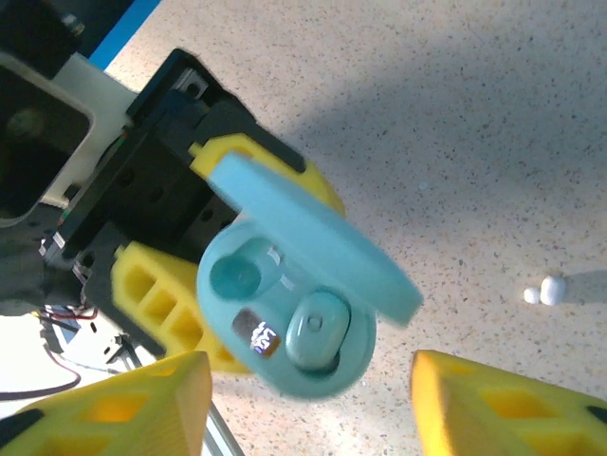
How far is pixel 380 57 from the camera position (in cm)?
36.5

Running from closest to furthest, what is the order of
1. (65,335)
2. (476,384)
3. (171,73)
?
(476,384)
(171,73)
(65,335)

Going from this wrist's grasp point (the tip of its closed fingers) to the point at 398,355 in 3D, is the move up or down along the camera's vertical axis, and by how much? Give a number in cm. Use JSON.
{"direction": "down", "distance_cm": 6.6}

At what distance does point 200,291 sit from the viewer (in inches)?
4.49

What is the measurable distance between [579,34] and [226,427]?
0.455m

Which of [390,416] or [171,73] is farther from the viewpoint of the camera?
[390,416]

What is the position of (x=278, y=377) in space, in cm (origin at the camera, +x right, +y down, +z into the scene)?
(-0.7, 4.1, 10.3)

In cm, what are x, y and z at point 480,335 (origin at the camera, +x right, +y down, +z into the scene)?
(13.4, 7.9, 28.2)

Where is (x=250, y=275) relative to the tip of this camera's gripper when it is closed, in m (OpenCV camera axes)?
(-0.018, -0.021, 0.022)

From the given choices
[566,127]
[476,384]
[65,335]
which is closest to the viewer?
[476,384]

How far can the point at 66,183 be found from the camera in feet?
0.444

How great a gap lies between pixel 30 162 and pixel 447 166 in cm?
29.6

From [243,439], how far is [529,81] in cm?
39.8

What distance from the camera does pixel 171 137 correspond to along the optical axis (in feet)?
0.421

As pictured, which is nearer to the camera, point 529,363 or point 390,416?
point 529,363

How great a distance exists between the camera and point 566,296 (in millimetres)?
267

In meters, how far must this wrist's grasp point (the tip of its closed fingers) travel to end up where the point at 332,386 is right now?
0.012

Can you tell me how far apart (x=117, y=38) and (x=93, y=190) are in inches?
21.09

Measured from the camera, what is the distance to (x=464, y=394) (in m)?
0.067

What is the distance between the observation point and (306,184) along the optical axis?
4.69 inches

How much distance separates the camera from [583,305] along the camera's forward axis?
10.29 inches

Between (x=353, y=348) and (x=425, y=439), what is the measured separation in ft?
0.088

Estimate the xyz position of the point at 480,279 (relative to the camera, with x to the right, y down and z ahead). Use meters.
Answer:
(0.138, 0.038, 0.290)

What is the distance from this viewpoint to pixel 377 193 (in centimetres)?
33.6

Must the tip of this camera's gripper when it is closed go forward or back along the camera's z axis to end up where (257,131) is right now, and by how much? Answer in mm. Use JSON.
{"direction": "forward", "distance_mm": 31}

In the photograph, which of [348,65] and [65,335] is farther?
[65,335]

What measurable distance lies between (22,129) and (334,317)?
0.308 ft
